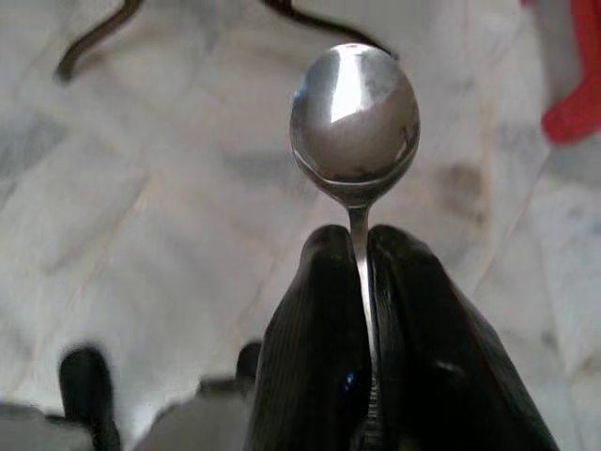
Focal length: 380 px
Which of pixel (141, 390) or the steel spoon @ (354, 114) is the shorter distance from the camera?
The steel spoon @ (354, 114).
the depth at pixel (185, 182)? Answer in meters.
The depth is 0.688 m.
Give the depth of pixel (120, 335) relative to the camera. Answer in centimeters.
Close to 63.6 cm.
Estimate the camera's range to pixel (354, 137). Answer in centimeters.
10.4 cm.
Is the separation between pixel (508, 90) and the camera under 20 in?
no
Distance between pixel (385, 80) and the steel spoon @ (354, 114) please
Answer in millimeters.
Just about 13 mm.
